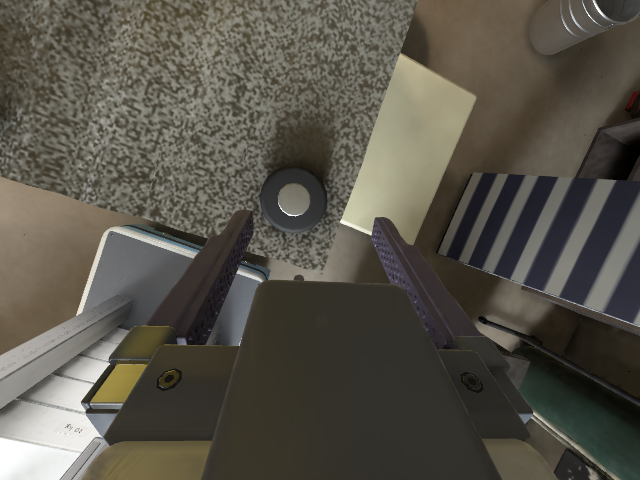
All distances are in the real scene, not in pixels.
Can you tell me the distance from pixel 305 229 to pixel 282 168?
59mm

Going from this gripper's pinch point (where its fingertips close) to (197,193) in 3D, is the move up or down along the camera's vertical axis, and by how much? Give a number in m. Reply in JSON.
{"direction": "up", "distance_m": 0.034}

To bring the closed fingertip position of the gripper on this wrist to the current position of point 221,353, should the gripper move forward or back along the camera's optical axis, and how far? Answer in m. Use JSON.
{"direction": "back", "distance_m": 0.110}

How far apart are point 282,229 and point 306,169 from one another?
6.0 centimetres

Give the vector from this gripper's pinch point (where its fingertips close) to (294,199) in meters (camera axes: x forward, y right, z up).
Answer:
(0.059, -0.019, 0.027)

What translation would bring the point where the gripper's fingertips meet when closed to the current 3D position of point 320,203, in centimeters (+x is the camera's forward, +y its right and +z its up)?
(6.3, 0.5, 2.4)

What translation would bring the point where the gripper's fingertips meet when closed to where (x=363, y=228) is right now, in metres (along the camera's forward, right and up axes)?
(0.638, 0.146, 0.027)

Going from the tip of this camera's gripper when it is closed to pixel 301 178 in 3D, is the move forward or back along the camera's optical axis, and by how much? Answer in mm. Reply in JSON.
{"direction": "forward", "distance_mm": 58}

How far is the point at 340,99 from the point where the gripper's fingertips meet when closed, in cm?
15.3

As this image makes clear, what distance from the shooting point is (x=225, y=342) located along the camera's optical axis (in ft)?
2.946

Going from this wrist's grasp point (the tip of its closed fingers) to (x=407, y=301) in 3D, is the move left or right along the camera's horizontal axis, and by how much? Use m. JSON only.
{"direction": "right", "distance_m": 0.021}

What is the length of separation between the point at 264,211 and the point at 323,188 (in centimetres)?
5.9

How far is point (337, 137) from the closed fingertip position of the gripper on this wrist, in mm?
126

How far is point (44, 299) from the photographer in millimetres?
1004

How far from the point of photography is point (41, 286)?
3.269 feet

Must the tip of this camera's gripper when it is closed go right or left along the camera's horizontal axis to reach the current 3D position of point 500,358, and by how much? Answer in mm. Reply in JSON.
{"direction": "right", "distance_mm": 58}

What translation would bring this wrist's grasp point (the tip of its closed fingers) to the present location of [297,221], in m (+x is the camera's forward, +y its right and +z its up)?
(0.063, -0.017, 0.007)

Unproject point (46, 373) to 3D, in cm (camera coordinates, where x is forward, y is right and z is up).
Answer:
(55.7, -61.7, -30.1)

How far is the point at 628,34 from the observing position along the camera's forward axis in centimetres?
117.7

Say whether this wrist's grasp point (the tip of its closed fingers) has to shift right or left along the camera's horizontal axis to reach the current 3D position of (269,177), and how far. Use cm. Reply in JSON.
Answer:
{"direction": "left", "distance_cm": 4.2}
